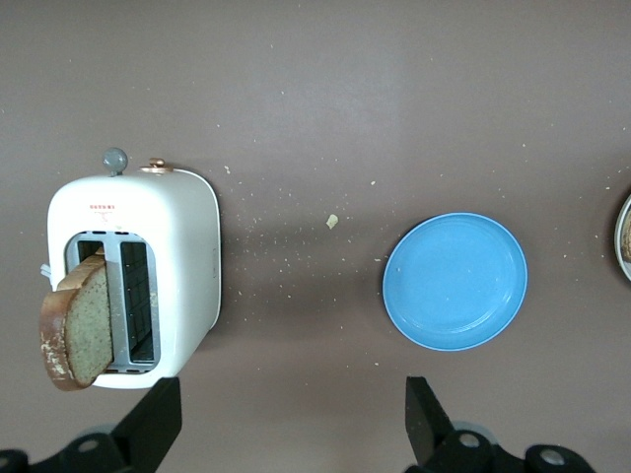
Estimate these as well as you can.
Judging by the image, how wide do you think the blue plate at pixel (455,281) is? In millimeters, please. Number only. 199
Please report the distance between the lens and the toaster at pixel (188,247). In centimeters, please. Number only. 40.0
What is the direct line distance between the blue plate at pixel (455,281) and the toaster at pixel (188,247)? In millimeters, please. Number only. 361
